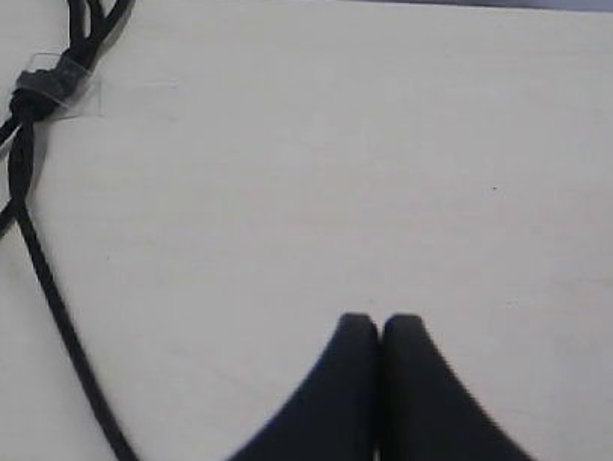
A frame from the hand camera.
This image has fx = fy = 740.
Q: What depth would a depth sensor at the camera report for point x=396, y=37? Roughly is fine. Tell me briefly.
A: 0.47 m, roughly.
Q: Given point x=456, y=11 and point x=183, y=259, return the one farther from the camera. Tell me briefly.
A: Point x=456, y=11, it's more distant.
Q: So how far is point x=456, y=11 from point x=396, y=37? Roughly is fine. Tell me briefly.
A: Best guess: 0.05 m.
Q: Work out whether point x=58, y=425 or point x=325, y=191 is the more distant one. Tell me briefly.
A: Looks like point x=325, y=191.
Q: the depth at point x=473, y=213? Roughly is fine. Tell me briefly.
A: Roughly 0.38 m.
